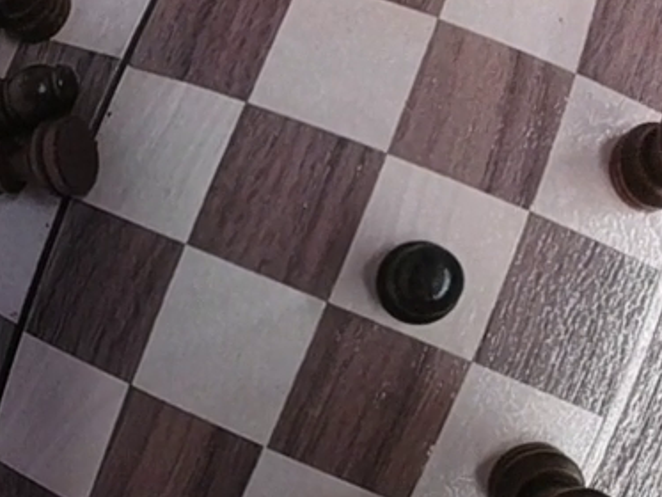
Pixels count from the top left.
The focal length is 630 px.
Operator: Give me the depth of the point at (327, 370). Answer in cm.
Robot: 11.7cm.
Operator: Let me know whether the point at (394, 114) is farther from the camera than 7.5cm.
Robot: Yes.
Operator: what depth is the point at (231, 288) at
Answer in cm.
Robot: 12.0cm.
